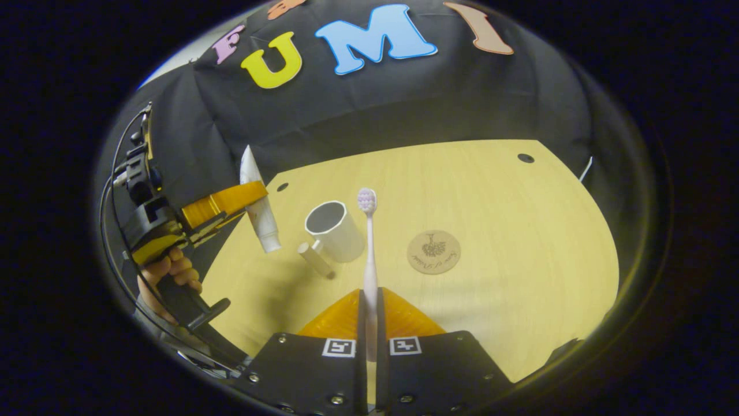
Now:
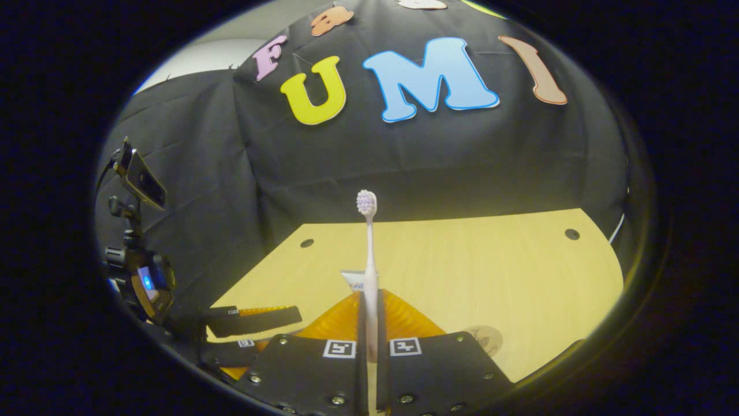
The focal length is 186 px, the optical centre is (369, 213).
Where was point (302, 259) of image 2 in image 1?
[280, 201]
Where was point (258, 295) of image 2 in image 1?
[248, 237]
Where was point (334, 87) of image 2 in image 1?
[290, 55]
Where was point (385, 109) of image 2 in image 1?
[337, 65]
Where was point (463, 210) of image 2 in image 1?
[416, 140]
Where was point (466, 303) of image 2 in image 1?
[417, 207]
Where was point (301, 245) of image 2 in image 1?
[278, 189]
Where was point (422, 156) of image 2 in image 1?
[373, 98]
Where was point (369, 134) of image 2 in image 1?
[325, 86]
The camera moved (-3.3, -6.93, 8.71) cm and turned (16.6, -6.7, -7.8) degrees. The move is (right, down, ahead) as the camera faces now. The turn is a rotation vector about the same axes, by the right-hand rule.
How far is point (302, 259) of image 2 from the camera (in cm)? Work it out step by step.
Match in image 1: (280, 201)
Lens distortion: too large to triangulate
Depth by eye ≈ 48.5 cm
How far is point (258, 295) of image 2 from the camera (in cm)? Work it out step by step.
Match in image 1: (248, 237)
Lens distortion: too large to triangulate
Depth by eye ≈ 35.7 cm
